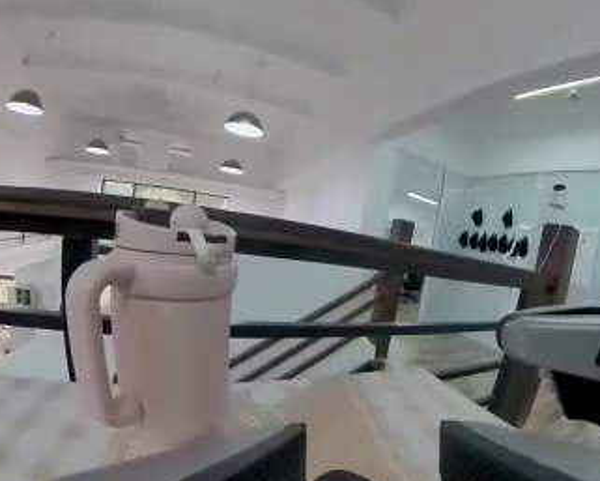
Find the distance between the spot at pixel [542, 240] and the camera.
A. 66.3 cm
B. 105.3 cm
B
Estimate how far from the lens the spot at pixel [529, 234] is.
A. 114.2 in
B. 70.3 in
A
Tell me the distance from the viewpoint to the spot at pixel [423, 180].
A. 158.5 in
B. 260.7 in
A
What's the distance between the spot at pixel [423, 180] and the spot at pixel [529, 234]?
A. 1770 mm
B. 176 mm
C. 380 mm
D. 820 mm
A
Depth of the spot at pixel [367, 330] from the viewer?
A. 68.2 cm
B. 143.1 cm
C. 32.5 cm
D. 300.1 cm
A
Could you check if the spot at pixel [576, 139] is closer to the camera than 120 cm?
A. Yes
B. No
B
